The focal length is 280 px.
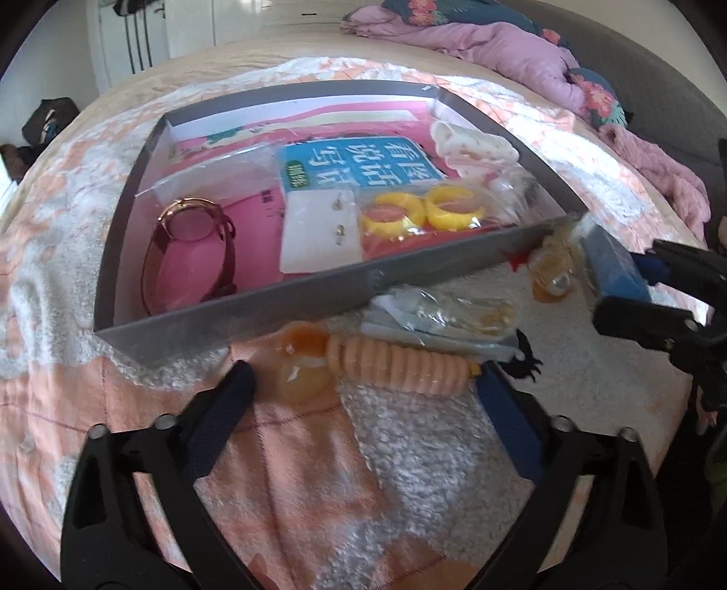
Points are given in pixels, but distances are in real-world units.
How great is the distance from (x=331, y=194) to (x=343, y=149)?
0.07m

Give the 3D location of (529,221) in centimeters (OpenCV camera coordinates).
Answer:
(10.5, -4.3, 15.1)

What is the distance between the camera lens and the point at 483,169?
7.83 inches

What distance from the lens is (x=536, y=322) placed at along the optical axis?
138 mm

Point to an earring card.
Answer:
(316, 236)

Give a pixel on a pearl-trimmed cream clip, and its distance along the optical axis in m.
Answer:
[551, 272], 0.145 m

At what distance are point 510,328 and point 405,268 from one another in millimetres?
51

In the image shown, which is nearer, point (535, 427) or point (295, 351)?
point (535, 427)

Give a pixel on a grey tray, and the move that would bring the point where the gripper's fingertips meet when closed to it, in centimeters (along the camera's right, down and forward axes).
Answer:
(318, 290), offset (-1.6, -3.4, -2.8)

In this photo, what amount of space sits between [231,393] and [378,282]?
0.07 metres

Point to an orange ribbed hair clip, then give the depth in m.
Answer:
(386, 365), 0.100 m

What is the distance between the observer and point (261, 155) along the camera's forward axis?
139 mm

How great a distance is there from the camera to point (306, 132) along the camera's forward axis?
21.5cm

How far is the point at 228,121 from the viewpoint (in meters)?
0.21

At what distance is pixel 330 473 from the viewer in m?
0.09

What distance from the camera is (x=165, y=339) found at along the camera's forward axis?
89 mm

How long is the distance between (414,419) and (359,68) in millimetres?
447

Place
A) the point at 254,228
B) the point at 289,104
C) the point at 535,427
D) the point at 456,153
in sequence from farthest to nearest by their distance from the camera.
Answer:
the point at 289,104
the point at 456,153
the point at 254,228
the point at 535,427

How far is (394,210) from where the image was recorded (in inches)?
5.97

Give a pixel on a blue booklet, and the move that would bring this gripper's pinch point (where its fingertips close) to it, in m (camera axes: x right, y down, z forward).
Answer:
(358,165), offset (-0.003, -0.124, 0.058)

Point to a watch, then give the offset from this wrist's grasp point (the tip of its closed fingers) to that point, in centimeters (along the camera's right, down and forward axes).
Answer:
(191, 224), offset (-9.2, -7.0, -0.4)

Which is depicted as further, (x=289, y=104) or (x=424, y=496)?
(x=289, y=104)

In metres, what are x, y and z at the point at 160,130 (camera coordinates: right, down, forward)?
(-0.176, -0.139, 0.166)
